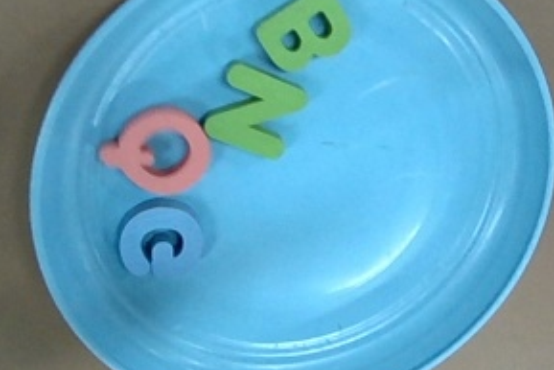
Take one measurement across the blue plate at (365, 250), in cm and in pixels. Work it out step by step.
Physical size ≈ 19.3 cm
Opposite edges: (33, 173), (553, 173)
Size in pixels = 553 − 33 = 520 px
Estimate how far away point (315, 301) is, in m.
0.313
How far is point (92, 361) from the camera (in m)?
0.303
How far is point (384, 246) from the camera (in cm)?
31.1
